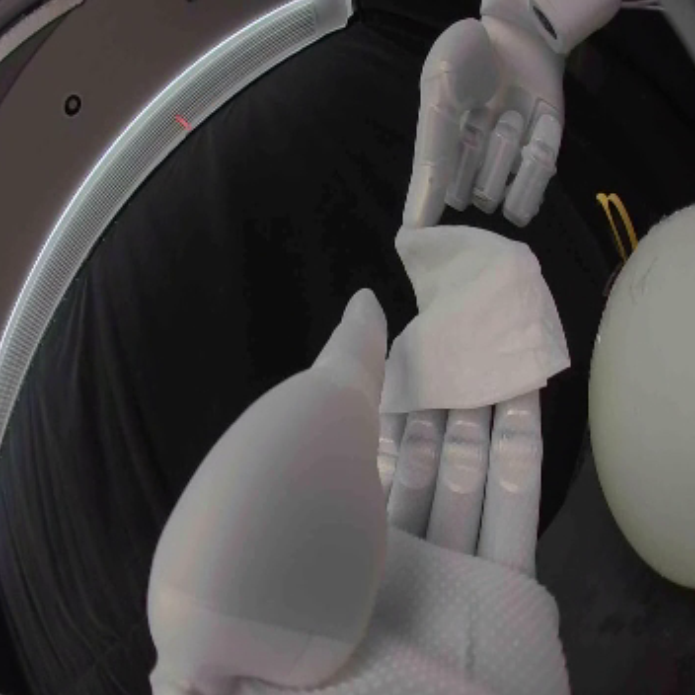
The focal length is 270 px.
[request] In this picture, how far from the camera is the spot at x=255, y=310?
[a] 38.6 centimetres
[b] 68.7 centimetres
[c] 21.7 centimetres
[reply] [b]
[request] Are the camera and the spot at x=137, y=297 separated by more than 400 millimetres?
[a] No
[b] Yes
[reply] [b]
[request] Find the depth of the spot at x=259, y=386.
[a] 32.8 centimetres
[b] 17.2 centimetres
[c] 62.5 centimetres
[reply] [c]
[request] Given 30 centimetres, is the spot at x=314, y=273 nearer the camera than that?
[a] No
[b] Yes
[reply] [a]
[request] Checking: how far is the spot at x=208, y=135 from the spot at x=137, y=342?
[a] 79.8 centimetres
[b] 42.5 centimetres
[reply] [a]
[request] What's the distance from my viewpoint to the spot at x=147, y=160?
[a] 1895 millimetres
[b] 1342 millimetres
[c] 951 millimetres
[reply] [c]
